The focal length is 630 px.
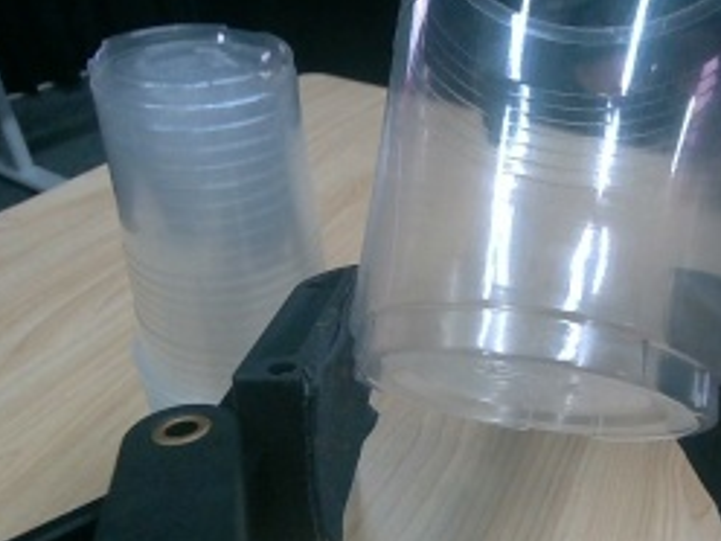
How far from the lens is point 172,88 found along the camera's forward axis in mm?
157

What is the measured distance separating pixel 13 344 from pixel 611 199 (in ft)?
1.19

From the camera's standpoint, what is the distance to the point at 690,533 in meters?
0.24

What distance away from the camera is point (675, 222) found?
73mm

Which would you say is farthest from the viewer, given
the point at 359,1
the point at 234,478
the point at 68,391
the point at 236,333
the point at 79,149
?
the point at 79,149

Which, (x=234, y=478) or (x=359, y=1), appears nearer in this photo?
(x=234, y=478)

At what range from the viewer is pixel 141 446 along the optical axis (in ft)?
0.23

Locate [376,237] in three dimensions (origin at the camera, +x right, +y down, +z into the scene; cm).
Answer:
(0.3, -0.5, 8.9)

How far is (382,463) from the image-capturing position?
0.933 feet

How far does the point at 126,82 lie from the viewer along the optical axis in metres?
0.16

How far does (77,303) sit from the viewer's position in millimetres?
393

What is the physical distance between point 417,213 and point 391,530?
209 mm

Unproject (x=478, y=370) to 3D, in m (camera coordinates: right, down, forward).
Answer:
(0.015, 0.013, 0.079)

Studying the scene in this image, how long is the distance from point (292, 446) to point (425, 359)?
1.9 cm

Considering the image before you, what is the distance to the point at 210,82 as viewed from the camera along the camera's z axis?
157mm

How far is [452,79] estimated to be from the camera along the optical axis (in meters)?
0.08

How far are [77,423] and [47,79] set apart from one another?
223.5 cm

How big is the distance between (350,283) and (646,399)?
53 millimetres

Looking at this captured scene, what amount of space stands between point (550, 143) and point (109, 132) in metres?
0.13

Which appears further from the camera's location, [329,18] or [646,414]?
[329,18]

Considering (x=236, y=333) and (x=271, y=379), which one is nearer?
(x=271, y=379)

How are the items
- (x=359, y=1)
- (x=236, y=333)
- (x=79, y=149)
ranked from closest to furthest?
1. (x=236, y=333)
2. (x=359, y=1)
3. (x=79, y=149)

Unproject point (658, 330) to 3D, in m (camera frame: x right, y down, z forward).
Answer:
(0.036, 0.007, 0.072)
